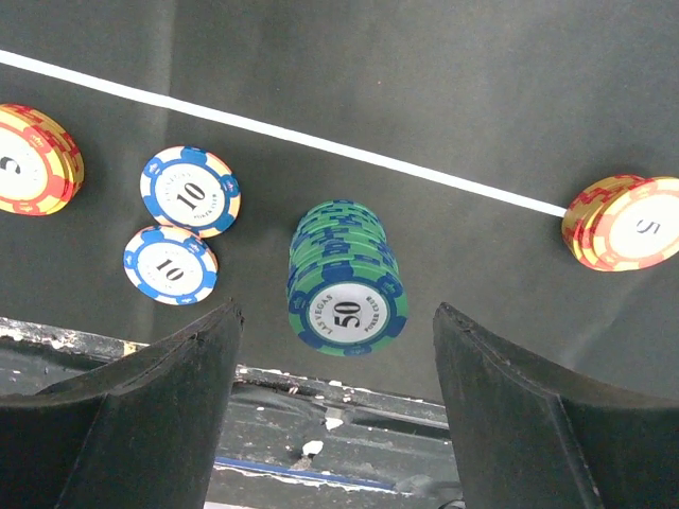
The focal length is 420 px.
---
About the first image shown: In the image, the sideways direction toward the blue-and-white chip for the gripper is left.
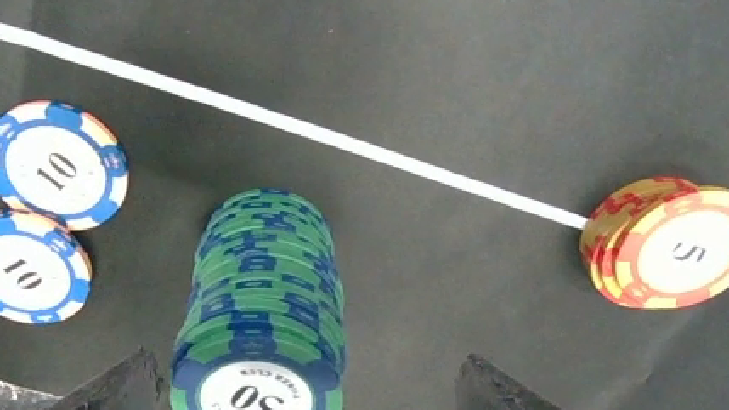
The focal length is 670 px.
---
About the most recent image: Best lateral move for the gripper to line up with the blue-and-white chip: left.
